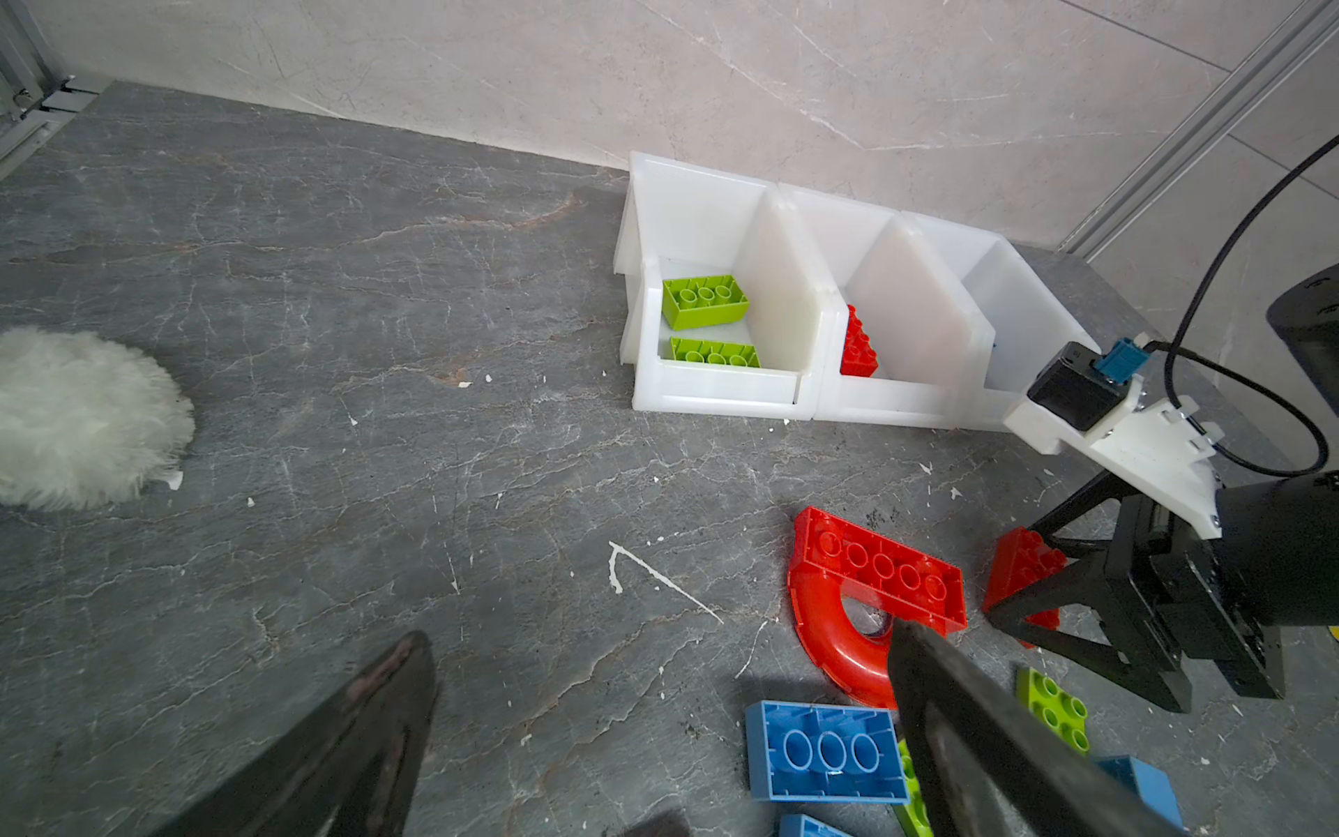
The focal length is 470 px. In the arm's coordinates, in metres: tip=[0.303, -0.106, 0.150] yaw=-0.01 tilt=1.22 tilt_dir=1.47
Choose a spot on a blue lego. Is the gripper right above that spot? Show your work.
Blue lego: at (820, 751)
Spot straight below the gripper: (583, 764)
Offset right in the picture ≈ 0.101 m
Offset up in the picture ≈ 0.005 m
Picture right, in the arm's axes = (cos(yaw), sin(yaw)) = (cos(-0.01), sin(-0.01)) = (1.000, -0.010)
Picture up, in the arm's axes = (-sin(yaw), cos(yaw)) = (0.010, 1.000)
Move = offset right * picture right + offset up * picture up = 0.101 * (1.000, -0.010) + 0.005 * (0.010, 1.000) = (0.101, 0.004) m
Target = tip + move = (0.303, -0.106) + (0.101, 0.004) = (0.404, -0.102) m
Length of the move = sqrt(0.101^2 + 0.004^2) = 0.101 m
Lined up (within 0.02 m)? 0.101 >= 0.02, so no
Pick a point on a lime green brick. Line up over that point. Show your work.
Lime green brick: at (1048, 702)
Spot straight below the gripper: (583, 764)
Offset right in the picture ≈ 0.247 m
Offset up in the picture ≈ 0.029 m
Picture right, in the arm's axes = (cos(yaw), sin(yaw)) = (cos(-0.01), sin(-0.01)) = (1.000, -0.010)
Picture up, in the arm's axes = (-sin(yaw), cos(yaw)) = (0.010, 1.000)
Move = offset right * picture right + offset up * picture up = 0.247 * (1.000, -0.010) + 0.029 * (0.010, 1.000) = (0.247, 0.027) m
Target = tip + move = (0.303, -0.106) + (0.247, 0.027) = (0.550, -0.079) m
Length of the move = sqrt(0.247^2 + 0.027^2) = 0.248 m
Lined up already (within 0.02 m)? 0.248 >= 0.02, so no
